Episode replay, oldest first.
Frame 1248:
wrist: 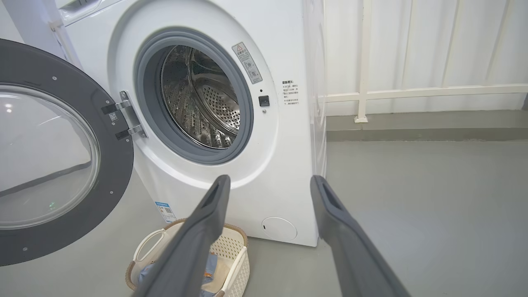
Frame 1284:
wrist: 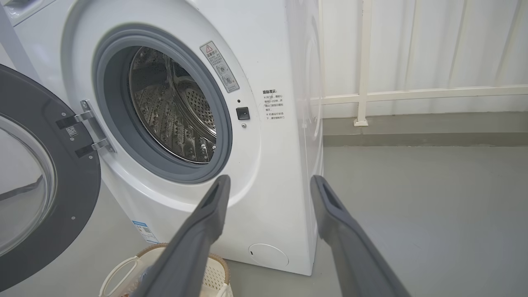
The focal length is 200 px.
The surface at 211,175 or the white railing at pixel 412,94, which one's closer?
The surface at 211,175
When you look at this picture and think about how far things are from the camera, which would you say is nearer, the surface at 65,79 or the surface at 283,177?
The surface at 283,177
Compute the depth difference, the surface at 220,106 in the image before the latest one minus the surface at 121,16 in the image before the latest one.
38.4 centimetres
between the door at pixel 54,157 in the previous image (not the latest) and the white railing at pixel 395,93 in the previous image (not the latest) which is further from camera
The white railing
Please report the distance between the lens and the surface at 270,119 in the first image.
42.6 centimetres
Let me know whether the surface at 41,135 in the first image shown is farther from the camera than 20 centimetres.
Yes
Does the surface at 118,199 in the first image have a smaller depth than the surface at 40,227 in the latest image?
No
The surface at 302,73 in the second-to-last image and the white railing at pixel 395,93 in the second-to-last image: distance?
87.8 centimetres
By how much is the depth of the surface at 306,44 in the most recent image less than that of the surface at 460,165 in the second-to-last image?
42.9 centimetres
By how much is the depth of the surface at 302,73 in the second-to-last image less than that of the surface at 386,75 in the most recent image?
56.0 centimetres
